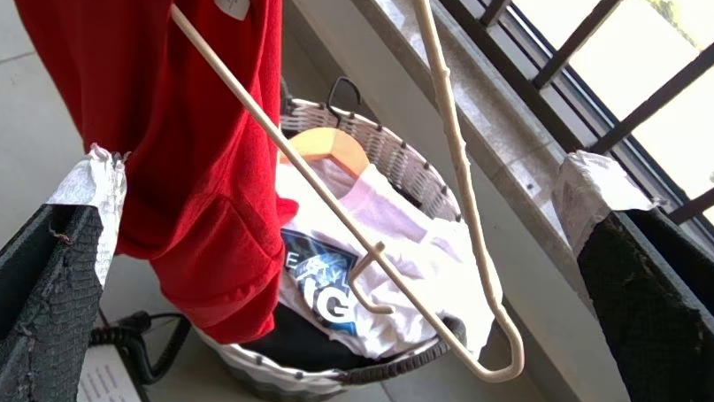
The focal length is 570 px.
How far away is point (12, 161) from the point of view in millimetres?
961

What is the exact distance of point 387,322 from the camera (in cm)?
63.6

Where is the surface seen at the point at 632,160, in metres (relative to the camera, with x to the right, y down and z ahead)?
(0.386, -0.058, 0.856)

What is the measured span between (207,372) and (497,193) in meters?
0.531

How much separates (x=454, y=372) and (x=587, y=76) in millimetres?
519

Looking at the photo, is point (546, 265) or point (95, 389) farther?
point (546, 265)

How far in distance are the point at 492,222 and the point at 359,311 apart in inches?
15.57

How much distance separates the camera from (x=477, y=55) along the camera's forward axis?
964 millimetres

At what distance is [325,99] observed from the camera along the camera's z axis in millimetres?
1227

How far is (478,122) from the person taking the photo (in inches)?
35.67

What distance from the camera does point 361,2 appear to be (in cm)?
100.1

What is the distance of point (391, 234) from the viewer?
709mm

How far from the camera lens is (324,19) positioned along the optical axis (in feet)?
3.726

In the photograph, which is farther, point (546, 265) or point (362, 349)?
point (546, 265)

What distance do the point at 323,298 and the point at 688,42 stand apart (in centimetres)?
54.8

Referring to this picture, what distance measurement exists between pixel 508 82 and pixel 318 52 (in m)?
0.433

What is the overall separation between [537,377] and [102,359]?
0.716m

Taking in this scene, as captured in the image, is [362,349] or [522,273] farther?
[522,273]

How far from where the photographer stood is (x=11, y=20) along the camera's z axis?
108.5cm

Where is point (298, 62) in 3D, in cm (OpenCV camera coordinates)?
(-12.8, -29.9, 122.9)

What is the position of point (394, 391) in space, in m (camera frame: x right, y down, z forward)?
(0.058, 0.311, 0.959)
